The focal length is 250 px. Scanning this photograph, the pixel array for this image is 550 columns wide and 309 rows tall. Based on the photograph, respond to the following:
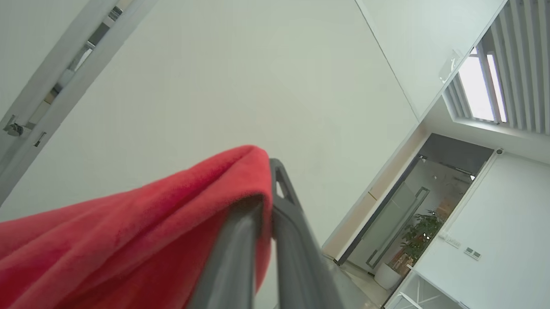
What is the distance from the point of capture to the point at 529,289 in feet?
6.981

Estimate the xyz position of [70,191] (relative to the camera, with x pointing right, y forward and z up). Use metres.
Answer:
(-0.461, 0.524, -0.084)

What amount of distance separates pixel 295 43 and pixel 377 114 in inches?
17.84

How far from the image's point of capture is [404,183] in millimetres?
3872

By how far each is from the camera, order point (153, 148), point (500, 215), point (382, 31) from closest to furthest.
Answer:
point (153, 148)
point (382, 31)
point (500, 215)

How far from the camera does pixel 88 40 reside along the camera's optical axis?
0.449 meters

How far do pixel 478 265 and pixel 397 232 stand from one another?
5.164 ft

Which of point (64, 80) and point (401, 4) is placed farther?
point (401, 4)

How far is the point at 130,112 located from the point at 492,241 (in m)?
3.192

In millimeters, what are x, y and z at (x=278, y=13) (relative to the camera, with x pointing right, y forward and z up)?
(8, 616, 356)

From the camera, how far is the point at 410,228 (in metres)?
3.935

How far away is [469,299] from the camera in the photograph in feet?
7.811

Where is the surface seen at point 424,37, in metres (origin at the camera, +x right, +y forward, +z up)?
(0.548, 0.930, 0.430)

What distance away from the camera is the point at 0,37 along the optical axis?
1.237ft

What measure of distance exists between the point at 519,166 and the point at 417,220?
159.8 centimetres

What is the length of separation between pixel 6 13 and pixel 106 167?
13.33 inches

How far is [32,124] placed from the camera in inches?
17.70

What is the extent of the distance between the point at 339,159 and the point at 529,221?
251.9 centimetres

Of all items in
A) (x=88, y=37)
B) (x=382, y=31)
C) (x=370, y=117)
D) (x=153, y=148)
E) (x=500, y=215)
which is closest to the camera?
(x=88, y=37)

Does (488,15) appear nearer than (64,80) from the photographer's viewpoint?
No

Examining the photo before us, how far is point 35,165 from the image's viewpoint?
0.473 m

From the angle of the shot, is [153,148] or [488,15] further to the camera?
[488,15]

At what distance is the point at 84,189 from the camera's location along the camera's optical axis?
0.537 m
